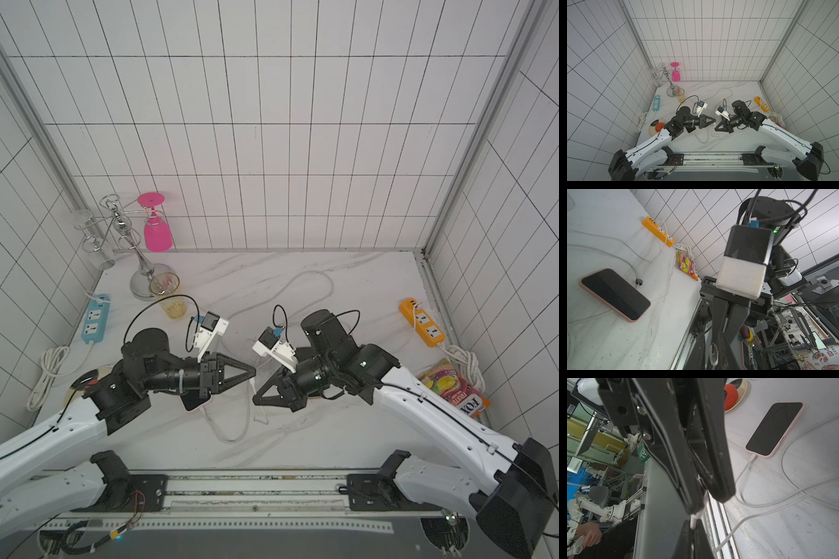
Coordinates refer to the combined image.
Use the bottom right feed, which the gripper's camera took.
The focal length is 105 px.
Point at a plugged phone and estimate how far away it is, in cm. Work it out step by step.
Position in the image: (774, 429)
Opposite edges: (762, 418), (786, 435)
Size in the image = sqrt((786 - 762)^2 + (435 - 418)^2) = 29 px
Real size: about 8.1 cm
Depth = focal length * real size / size in the image = 105 * 8.1 / 29 = 29.3 cm
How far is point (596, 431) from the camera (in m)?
0.796
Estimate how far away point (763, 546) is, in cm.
22.8
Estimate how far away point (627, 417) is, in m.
0.084
